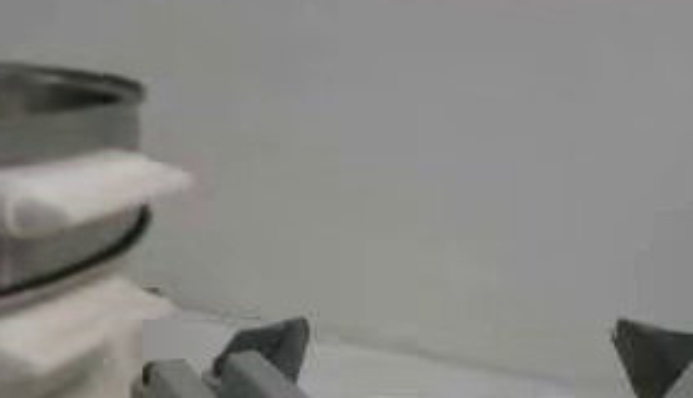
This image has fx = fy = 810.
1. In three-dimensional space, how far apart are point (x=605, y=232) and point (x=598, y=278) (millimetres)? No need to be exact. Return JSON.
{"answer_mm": 36}
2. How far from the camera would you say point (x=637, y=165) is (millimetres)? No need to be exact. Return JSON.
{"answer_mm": 556}
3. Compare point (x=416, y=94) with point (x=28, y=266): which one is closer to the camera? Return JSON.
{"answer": "point (x=28, y=266)"}
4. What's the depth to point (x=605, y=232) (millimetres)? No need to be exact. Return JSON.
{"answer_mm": 576}
